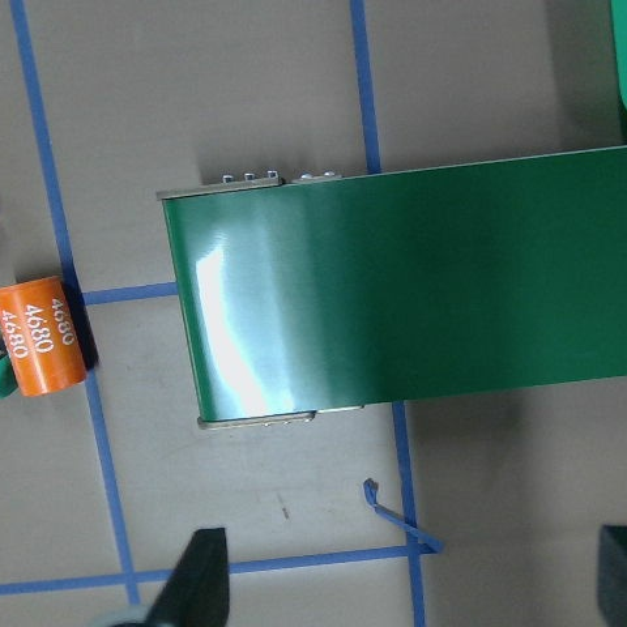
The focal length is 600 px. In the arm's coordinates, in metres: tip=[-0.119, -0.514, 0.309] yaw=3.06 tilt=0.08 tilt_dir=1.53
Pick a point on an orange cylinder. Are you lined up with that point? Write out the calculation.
Orange cylinder: pixel (33, 312)
Where the gripper would land: (387, 337)
Error right in the image ~ -0.247 m
Error up in the image ~ 0.014 m
Image right, in the arm's axes = (cos(yaw), sin(yaw)) = (cos(3.06), sin(3.06)) = (-0.997, 0.082)
Image up, in the arm's axes = (-sin(yaw), cos(yaw)) = (-0.082, -0.997)
Move = error right * image right + error up * image up = -0.247 * (-0.997, 0.082) + 0.014 * (-0.082, -0.997) = (0.245, -0.034) m
Goal = tip + move = (-0.119, -0.514) + (0.245, -0.034) = (0.126, -0.548) m
Length of the move = sqrt(0.245**2 + (-0.034)**2) = 0.247 m
Lined up (within 0.02 m)? 0.247 >= 0.02, so no
